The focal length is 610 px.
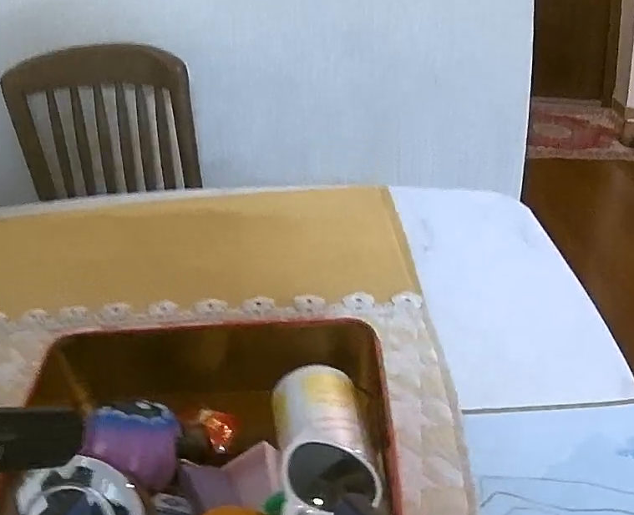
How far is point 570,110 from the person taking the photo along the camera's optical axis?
2711 millimetres

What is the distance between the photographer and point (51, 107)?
1.147 metres

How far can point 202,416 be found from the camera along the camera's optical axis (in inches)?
12.06

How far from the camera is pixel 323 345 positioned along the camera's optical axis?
0.333m

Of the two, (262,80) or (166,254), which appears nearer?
(166,254)

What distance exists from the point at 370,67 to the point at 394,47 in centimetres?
6.4

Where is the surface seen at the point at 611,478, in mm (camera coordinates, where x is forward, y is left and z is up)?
(304, -169, -114)

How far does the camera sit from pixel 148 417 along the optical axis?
0.279 m

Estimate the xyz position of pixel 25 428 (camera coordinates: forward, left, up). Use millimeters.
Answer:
(152, 80, -46)

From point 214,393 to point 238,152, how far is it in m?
0.982

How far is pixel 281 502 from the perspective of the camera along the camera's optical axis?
23.9cm

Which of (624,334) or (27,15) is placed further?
(624,334)

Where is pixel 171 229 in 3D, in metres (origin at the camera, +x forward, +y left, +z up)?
(0.522, 0.123, 0.025)

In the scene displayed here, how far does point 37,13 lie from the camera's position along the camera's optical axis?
42.17 inches

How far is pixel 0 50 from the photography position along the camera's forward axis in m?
1.100

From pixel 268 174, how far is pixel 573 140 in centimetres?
171.2

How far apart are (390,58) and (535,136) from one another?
59.64 inches

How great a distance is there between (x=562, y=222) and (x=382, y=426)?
189.5 centimetres

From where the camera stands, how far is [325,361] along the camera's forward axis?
0.338 metres

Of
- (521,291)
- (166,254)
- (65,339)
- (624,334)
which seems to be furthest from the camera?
(624,334)

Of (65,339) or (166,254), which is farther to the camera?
(166,254)

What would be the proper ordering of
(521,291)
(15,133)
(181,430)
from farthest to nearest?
1. (15,133)
2. (521,291)
3. (181,430)

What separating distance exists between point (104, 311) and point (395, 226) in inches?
9.53
